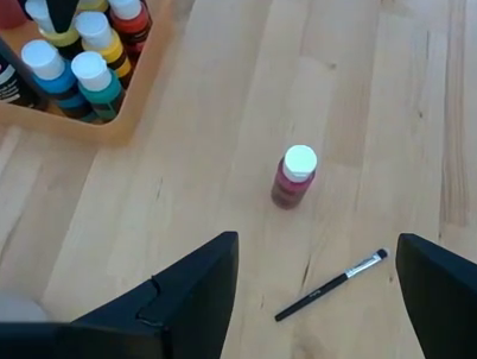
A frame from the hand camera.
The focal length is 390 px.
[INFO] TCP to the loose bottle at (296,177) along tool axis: 208 millimetres
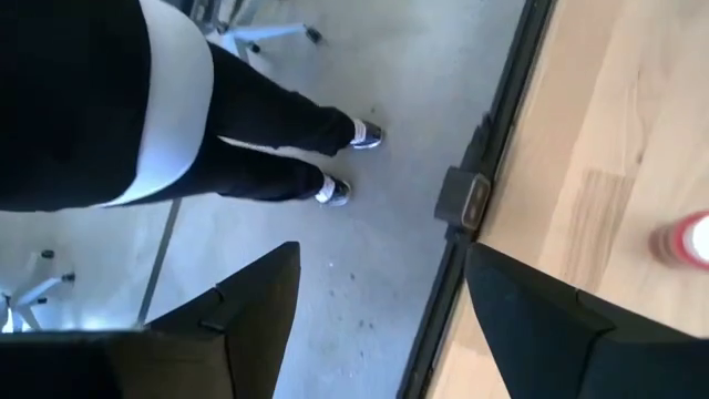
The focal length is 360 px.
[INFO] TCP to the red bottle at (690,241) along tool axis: 72 millimetres
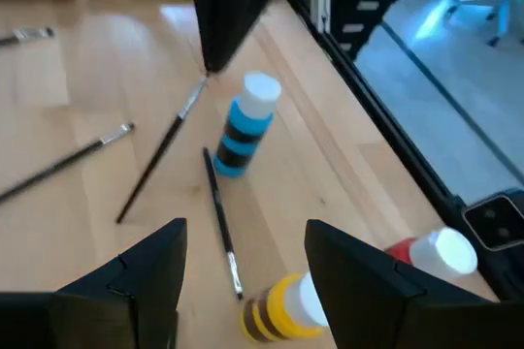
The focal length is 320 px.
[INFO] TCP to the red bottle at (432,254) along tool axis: 60 millimetres
